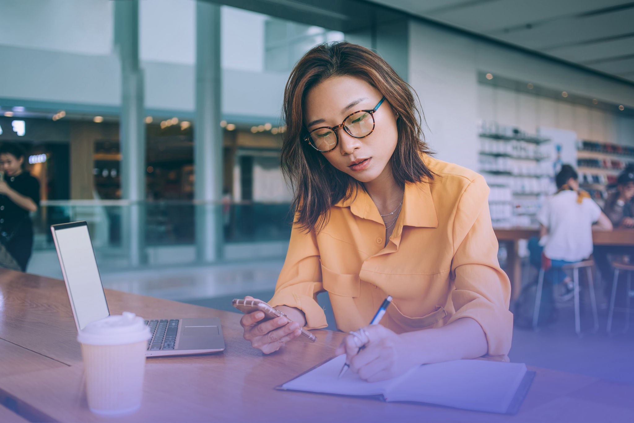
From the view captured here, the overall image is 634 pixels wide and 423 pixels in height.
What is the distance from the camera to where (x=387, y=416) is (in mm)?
668

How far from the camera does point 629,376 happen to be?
9.82ft

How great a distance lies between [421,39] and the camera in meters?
6.15

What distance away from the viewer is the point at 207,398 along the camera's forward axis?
74cm

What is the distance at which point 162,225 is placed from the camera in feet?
23.1

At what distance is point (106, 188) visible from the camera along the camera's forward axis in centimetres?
793

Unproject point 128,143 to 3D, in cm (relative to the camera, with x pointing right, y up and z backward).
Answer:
(-277, 100, -773)

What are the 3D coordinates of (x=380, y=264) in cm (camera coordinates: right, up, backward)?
(14, -11, -115)

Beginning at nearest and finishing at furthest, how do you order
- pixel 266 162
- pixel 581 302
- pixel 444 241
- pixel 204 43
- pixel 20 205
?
1. pixel 444 241
2. pixel 20 205
3. pixel 581 302
4. pixel 204 43
5. pixel 266 162

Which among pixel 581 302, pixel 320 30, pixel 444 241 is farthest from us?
pixel 320 30

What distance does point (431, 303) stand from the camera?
1.14m

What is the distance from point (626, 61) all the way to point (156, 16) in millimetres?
7186

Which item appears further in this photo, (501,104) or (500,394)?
(501,104)

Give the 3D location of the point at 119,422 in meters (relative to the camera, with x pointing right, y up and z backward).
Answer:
(-0.25, -0.26, -0.65)

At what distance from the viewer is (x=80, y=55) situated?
7078 millimetres

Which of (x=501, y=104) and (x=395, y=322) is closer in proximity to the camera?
(x=395, y=322)

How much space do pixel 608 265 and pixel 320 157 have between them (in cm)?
484

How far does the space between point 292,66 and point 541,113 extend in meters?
4.50

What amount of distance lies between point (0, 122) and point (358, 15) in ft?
12.8

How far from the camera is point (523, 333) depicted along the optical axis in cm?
405

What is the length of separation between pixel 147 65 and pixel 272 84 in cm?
213

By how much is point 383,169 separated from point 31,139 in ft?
22.2
